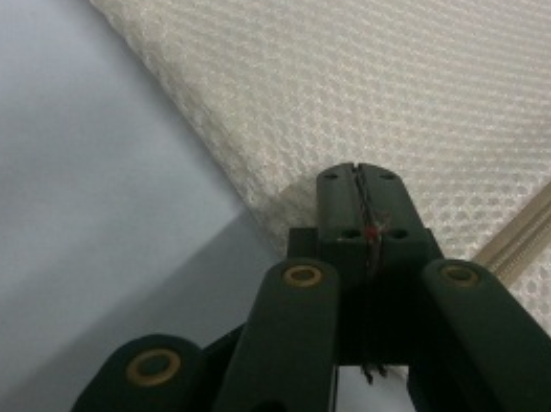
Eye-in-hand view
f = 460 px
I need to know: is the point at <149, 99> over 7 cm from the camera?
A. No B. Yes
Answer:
B. Yes
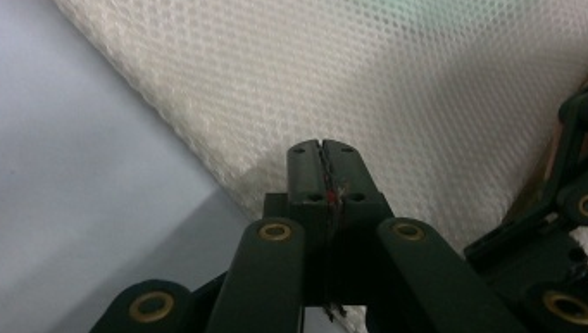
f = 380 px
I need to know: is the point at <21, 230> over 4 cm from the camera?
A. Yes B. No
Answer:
A. Yes
